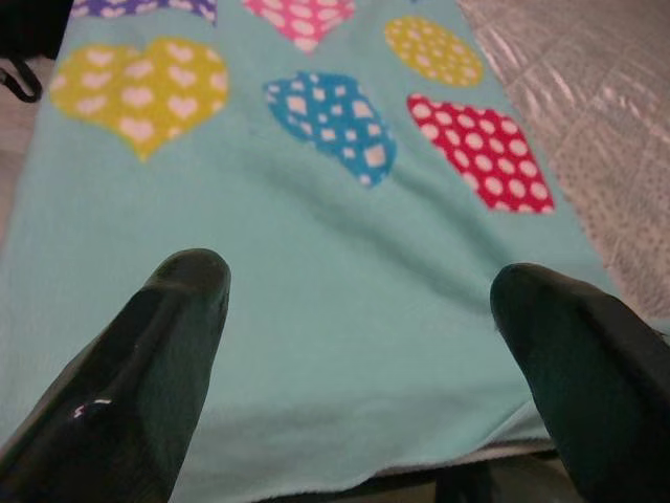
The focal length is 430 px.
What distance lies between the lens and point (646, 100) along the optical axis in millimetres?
699

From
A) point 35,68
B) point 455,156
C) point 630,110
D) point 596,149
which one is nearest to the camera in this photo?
point 455,156

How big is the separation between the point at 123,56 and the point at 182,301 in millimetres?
329

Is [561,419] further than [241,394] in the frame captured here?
No

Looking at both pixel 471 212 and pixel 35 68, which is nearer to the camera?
pixel 471 212

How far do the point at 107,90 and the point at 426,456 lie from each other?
1.084 ft

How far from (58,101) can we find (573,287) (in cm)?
33.7

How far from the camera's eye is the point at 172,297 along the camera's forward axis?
2.94 inches

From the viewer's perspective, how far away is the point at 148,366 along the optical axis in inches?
2.42

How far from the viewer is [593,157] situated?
0.53 metres

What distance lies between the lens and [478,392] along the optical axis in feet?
0.92

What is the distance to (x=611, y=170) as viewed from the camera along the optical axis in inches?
20.85

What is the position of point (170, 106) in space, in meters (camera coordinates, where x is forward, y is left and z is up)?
(0.310, 0.126, 0.107)

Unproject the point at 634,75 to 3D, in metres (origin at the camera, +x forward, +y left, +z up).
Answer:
(0.748, -0.505, 0.308)

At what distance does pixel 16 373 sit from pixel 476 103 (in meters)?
0.48

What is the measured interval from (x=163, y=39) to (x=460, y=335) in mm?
328

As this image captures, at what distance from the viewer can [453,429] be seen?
0.28 metres

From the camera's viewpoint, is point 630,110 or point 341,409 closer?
point 341,409

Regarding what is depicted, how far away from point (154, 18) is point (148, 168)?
17.0cm

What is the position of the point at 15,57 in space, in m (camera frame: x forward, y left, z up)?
(0.836, 0.643, 0.383)

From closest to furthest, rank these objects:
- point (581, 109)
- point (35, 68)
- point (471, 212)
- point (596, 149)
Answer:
point (471, 212), point (596, 149), point (581, 109), point (35, 68)

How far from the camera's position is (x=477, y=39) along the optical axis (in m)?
0.62

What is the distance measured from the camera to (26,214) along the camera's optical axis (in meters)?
0.24
